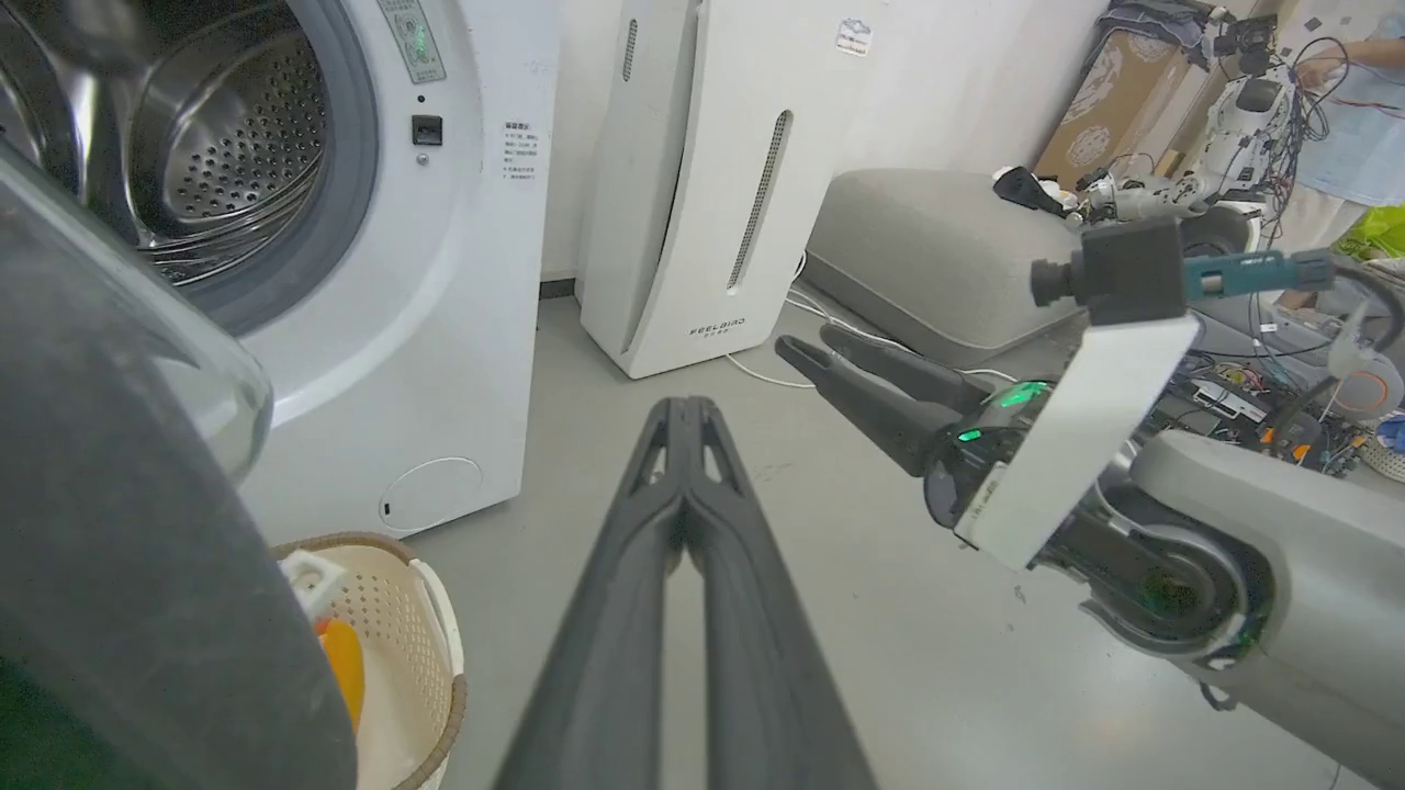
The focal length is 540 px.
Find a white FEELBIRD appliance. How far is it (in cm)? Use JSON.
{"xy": [739, 69], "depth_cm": 71.1}
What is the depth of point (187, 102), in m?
0.563
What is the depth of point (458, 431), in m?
0.582
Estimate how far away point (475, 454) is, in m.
0.620
